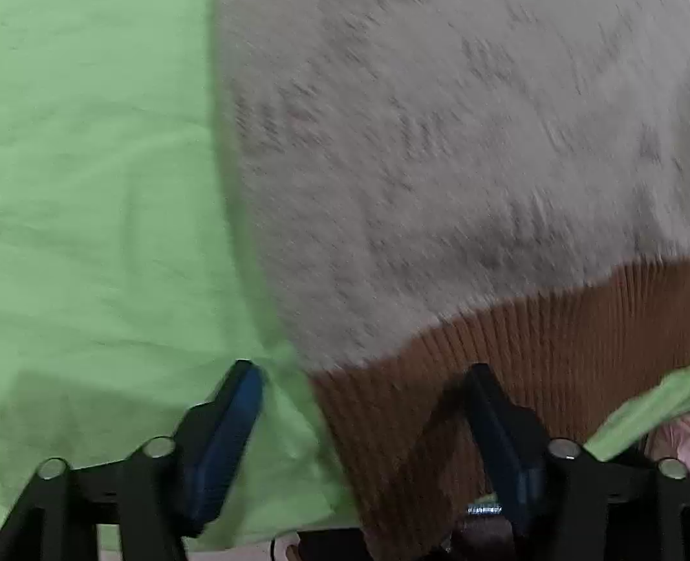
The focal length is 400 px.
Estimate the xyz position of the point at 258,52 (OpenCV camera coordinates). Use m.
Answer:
(-0.033, -0.084, 0.129)

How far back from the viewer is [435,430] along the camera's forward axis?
13.2cm

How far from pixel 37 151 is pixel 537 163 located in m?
0.20

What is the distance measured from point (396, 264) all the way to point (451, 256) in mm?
22

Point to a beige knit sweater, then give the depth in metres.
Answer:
(467,103), 0.143 metres

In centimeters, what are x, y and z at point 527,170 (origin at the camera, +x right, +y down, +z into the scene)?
(7.4, -4.4, 14.5)

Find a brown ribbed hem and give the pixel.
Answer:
[532,368]

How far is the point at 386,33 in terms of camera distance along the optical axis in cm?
13.8

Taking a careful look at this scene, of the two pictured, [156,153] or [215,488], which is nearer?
[215,488]

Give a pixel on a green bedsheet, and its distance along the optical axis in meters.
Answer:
(33, 142), 0.110 meters

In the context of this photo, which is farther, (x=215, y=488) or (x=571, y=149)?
(x=571, y=149)

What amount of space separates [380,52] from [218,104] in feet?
0.21

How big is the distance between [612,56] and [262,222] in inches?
8.48

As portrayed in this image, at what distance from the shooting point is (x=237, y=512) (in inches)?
4.84

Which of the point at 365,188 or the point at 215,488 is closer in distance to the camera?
the point at 215,488

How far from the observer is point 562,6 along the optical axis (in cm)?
16.0

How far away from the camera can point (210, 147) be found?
0.419 ft

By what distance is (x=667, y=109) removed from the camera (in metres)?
0.17

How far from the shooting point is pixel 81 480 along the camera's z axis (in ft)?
0.22

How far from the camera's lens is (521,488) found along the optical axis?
67 millimetres
